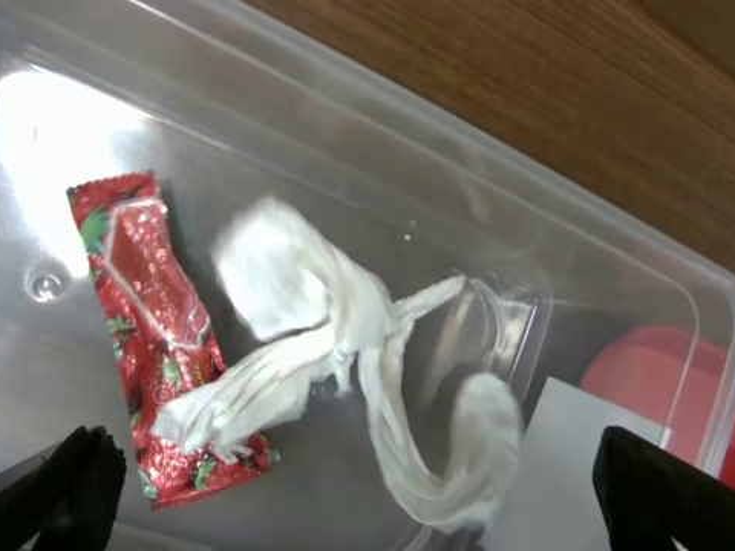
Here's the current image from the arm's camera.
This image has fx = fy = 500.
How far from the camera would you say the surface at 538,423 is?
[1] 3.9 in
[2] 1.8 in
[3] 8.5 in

[3]

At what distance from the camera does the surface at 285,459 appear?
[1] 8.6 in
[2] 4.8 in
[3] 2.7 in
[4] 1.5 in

[1]

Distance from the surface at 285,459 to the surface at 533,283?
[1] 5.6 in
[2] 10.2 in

[1]

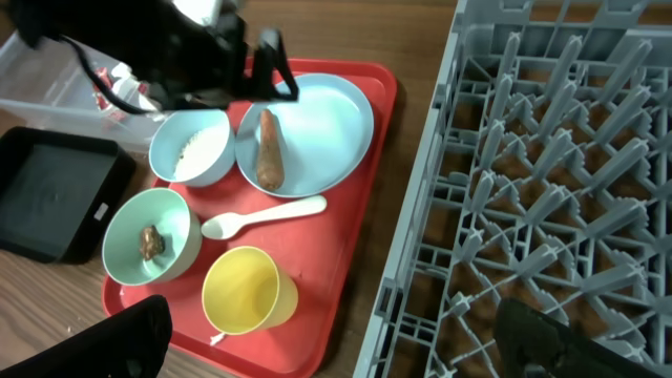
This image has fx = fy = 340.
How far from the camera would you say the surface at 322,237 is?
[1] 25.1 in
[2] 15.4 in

[2]

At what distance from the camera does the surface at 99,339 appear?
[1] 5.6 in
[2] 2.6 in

[2]

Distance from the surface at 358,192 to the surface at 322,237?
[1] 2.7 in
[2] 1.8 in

[1]

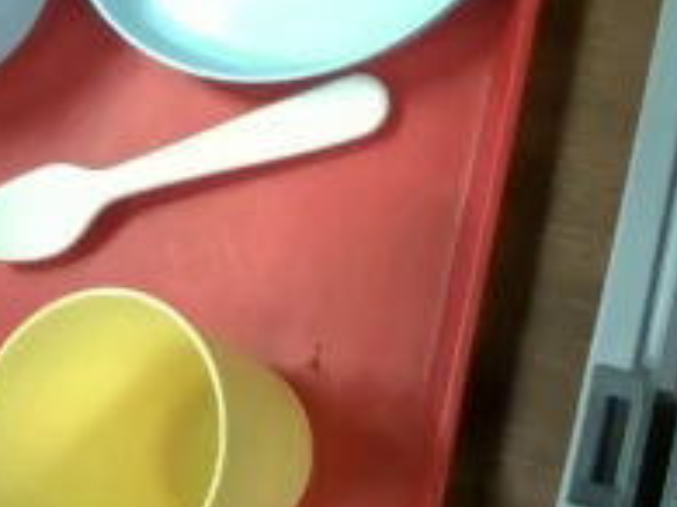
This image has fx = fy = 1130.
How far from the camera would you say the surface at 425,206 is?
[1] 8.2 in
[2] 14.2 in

[2]

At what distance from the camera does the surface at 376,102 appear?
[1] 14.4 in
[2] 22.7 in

[1]

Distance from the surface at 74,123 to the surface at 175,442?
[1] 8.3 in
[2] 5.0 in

[2]

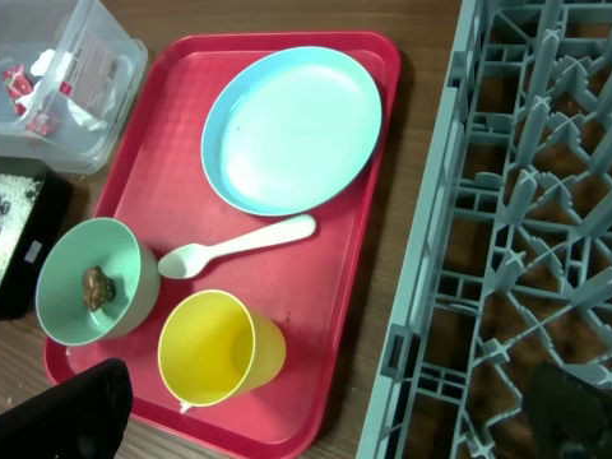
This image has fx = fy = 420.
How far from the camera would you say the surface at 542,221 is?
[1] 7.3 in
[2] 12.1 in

[2]

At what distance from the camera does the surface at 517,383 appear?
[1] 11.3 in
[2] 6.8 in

[1]

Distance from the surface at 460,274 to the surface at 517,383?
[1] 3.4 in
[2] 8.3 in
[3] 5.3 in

[1]

